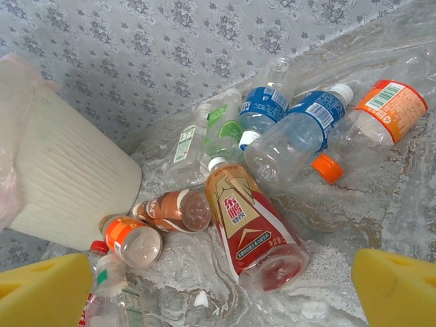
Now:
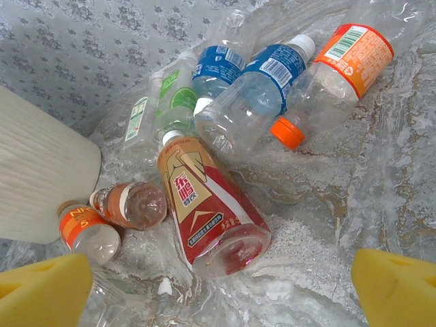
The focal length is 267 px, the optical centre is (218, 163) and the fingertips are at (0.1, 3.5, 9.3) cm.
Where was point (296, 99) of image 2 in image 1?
[337, 139]
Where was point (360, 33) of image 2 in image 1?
[397, 89]
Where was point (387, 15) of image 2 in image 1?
[422, 75]
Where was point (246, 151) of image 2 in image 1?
[287, 181]
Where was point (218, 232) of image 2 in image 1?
[266, 248]
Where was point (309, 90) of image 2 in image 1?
[351, 133]
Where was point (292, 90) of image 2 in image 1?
[333, 131]
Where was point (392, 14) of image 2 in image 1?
[426, 75]
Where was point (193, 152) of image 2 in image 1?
[241, 177]
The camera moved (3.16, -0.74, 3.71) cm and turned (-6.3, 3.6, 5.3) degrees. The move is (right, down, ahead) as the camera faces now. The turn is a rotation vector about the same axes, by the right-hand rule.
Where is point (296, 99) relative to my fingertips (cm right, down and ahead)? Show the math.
Same point in image 1: (337, 139)
Lens distortion: small, but the point shifts too little to triangulate reliably
Depth: about 23.5 cm
Right of the camera = (x - centre x) * depth / focal length = (296 - 218) * 23.5 / 267 = 6.9 cm
Down from the camera = (y - centre y) * depth / focal length = (99 - 163) * 23.5 / 267 = -5.6 cm
From the fingertips = (right, down, depth) - fingertips = (6.9, -5.6, 23.5) - (0.1, 3.5, 9.3) = (6.8, -9.1, 14.2) cm
If I closed now, would that point be between the fingertips? no
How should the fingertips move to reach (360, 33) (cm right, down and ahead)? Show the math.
Same point in image 1: (397, 89)
Lens distortion: small, but the point shifts too little to triangulate reliably
Depth: about 21.1 cm
Right of the camera: about 11.3 cm
Down from the camera: about -10.5 cm
From the fingertips = (right, down, depth) - fingertips = (11.3, -10.5, 21.1) - (0.1, 3.5, 9.3) = (11.2, -14.0, 11.8) cm
If I closed now, would that point be between the fingertips? no
